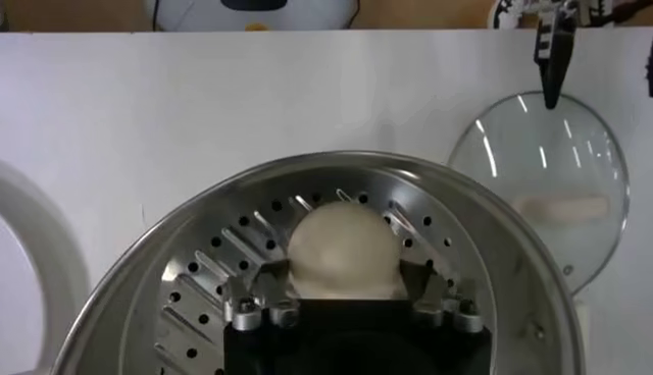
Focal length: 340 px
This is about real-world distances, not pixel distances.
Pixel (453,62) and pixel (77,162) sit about 43.7 cm from each other.
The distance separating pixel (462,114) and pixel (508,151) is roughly 8.0 cm.
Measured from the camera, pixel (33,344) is 31.0 cm away.
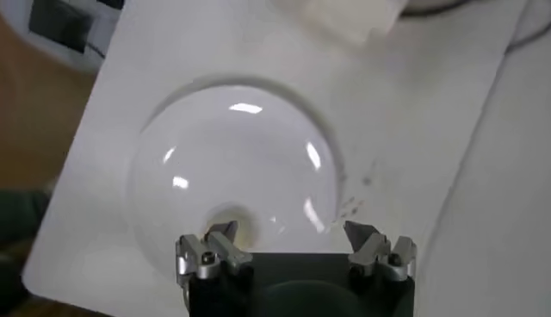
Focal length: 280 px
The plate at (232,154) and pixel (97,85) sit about 21.8 cm from each other.
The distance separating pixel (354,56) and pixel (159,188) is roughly 36.3 cm.
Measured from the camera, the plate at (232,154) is 43.1 cm away.
